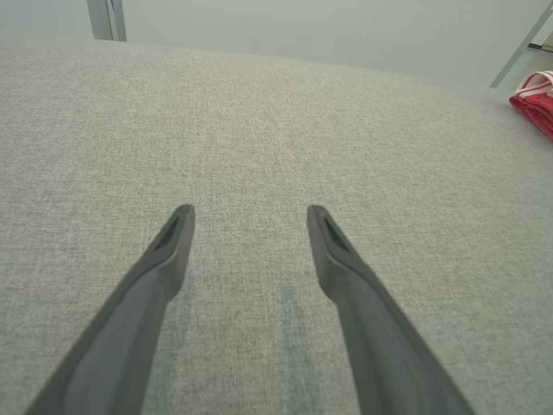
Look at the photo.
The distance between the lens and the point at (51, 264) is 0.111 meters.
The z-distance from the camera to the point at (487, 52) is 0.703 meters.
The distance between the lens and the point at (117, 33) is 0.524 meters.
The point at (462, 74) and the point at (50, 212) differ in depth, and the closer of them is the point at (50, 212).
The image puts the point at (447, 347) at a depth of 0.140 meters.
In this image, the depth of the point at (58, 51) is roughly 0.228 meters.
